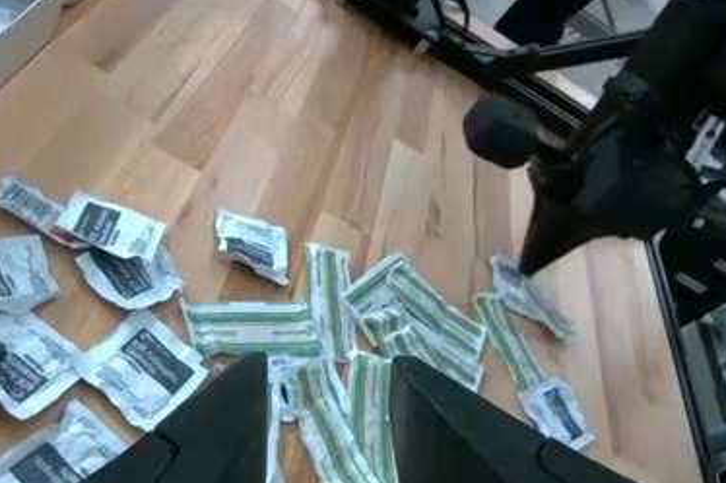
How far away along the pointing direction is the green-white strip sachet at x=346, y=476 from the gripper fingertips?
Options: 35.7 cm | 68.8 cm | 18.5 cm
18.5 cm
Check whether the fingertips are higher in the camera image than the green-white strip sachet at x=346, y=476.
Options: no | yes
yes
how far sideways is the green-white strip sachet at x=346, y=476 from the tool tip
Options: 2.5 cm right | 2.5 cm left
2.5 cm right
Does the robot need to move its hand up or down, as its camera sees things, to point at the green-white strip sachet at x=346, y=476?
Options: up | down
down
